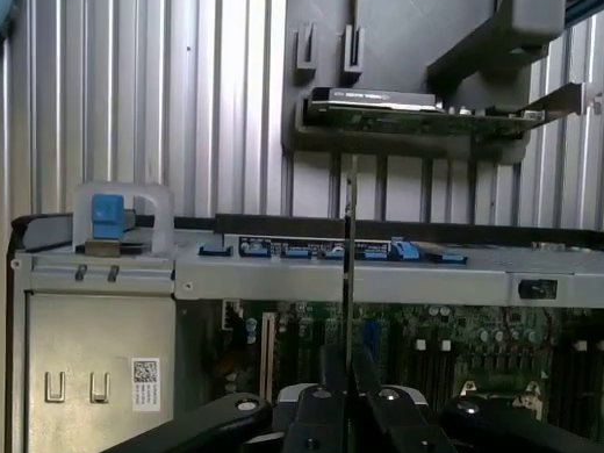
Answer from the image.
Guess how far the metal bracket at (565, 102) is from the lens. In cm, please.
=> 28 centimeters
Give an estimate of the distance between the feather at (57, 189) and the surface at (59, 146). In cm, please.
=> not in this picture
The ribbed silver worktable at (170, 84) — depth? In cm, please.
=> 37 centimeters
